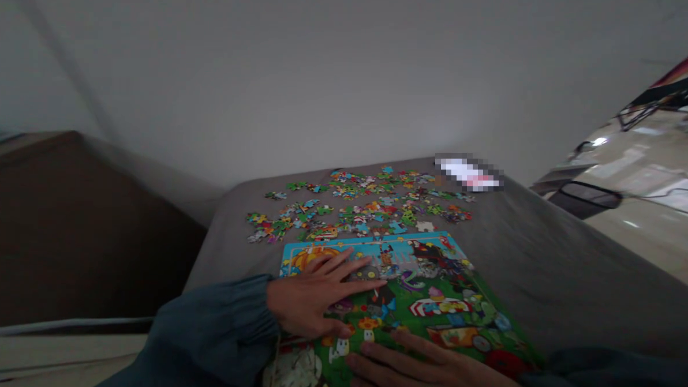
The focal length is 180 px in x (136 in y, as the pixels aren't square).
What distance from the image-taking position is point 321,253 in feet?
1.047

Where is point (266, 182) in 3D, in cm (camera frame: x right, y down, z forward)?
(-20.4, -4.0, 47.9)

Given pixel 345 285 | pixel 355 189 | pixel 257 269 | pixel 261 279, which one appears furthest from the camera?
pixel 355 189

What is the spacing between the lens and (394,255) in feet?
1.027

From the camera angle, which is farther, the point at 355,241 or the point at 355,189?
the point at 355,189

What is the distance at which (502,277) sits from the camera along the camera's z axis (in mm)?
277

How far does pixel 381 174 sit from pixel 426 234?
0.235 meters

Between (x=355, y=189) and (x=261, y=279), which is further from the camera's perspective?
(x=355, y=189)

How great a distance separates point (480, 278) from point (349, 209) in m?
0.255

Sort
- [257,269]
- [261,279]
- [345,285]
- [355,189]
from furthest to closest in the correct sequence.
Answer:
[355,189] > [257,269] > [345,285] > [261,279]

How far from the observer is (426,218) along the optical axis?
37.6 centimetres

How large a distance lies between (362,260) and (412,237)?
114 millimetres

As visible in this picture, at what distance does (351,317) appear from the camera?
240 mm

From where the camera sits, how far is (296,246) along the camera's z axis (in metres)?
0.331

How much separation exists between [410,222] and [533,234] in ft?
0.678

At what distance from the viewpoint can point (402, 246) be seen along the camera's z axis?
327 millimetres

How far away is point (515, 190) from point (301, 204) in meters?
0.483

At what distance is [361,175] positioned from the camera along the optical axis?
49.8 cm

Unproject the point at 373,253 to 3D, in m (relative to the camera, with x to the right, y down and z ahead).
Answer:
(0.051, 0.136, 0.316)

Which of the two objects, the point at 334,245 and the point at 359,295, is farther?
the point at 334,245

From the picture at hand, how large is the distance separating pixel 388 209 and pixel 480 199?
8.10 inches

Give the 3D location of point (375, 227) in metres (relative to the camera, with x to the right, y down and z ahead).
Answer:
(0.060, 0.088, 0.363)

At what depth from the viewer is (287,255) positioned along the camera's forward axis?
1.035 feet
